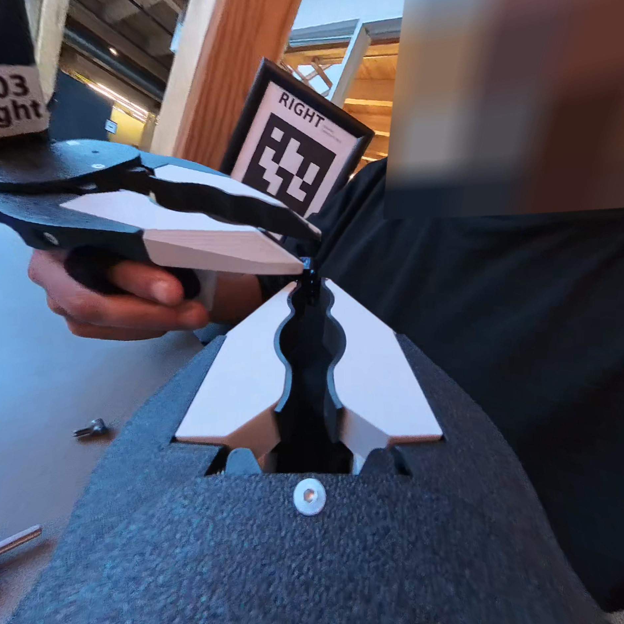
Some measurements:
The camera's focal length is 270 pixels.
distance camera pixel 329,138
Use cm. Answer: 53.0
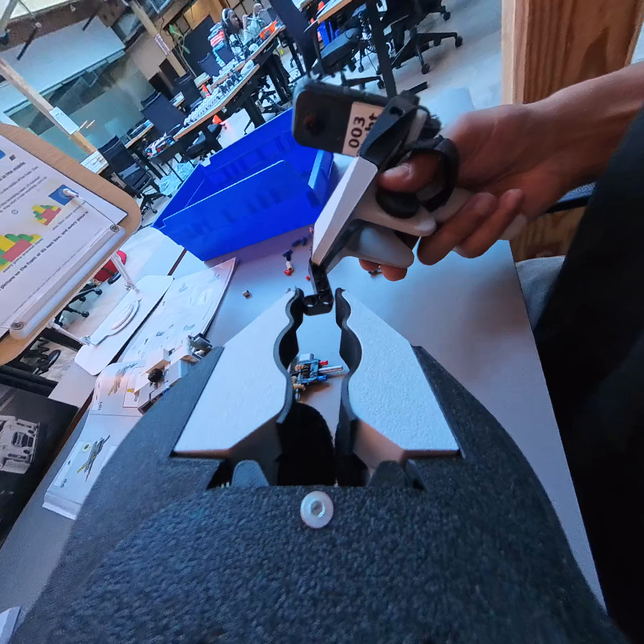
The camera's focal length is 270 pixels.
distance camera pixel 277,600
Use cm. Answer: 4.0
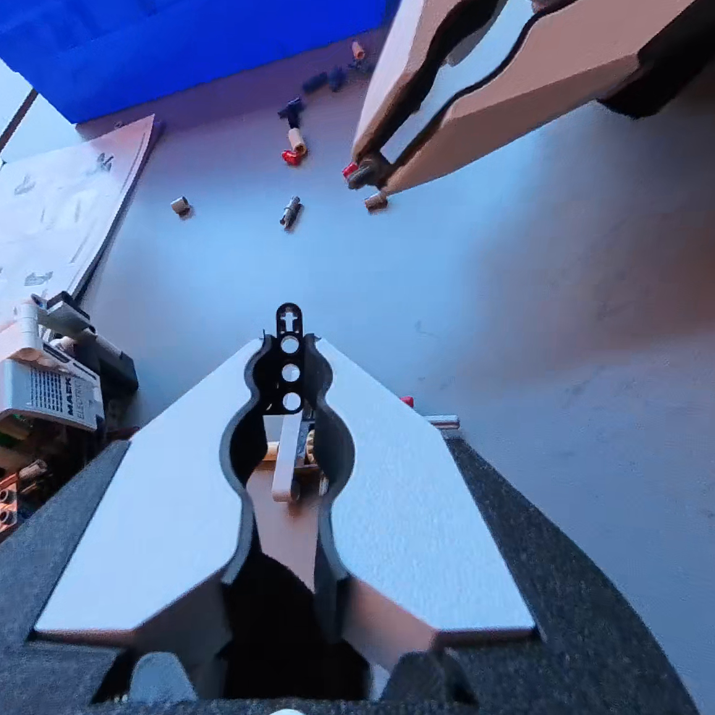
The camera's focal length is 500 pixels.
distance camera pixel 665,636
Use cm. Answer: 12.9
